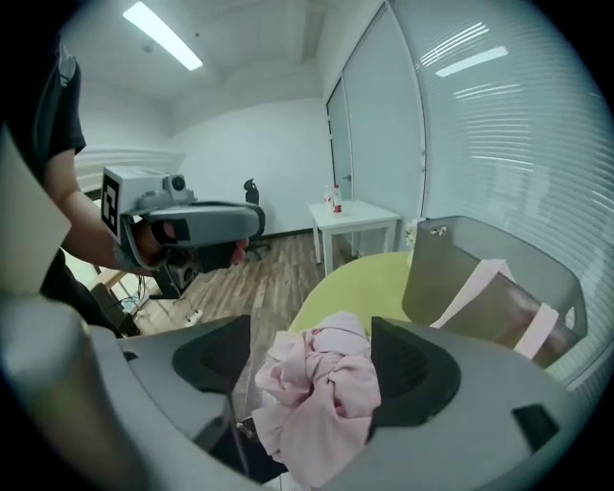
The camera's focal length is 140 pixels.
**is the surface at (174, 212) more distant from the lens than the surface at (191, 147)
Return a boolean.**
False

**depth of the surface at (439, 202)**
Roughly 0.6 m

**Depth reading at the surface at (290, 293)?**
Roughly 1.4 m

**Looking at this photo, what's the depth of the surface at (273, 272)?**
Roughly 1.8 m

